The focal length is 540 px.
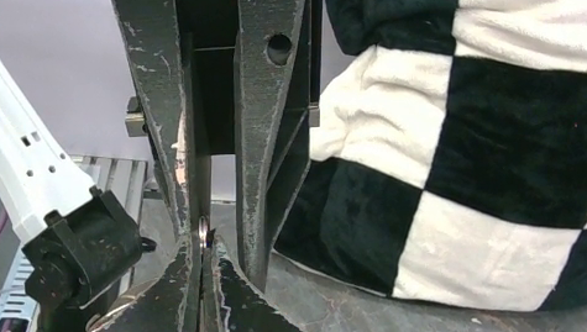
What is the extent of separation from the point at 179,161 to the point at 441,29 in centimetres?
41.9

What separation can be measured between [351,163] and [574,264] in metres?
0.248

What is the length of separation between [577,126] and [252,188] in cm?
45.6

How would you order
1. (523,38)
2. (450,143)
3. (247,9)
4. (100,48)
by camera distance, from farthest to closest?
(100,48) > (450,143) > (523,38) > (247,9)

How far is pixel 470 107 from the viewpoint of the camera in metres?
0.535

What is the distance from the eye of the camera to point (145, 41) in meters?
0.159

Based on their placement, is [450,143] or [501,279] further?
[501,279]

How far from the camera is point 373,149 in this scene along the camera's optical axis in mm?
588

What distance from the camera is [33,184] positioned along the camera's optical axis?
1.265 feet

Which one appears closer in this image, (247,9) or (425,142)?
(247,9)

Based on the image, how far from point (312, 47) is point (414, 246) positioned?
16.62 inches

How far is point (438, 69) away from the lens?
536 mm

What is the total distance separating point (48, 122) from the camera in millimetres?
696

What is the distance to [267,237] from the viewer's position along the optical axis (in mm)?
182

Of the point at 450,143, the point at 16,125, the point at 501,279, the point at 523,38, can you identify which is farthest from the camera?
the point at 501,279

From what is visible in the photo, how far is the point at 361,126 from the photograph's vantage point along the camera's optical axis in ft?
1.956

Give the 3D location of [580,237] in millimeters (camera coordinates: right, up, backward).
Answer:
(282, -73, -580)

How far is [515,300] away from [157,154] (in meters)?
0.543

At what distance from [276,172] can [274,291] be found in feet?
1.404

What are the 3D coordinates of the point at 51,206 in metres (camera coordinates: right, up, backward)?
(-0.186, -0.031, -0.388)

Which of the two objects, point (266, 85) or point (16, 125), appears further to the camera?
point (16, 125)

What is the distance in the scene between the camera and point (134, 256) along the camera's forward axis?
43.0 centimetres

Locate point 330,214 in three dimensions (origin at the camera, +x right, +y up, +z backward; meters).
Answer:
(0.039, -0.055, -0.615)
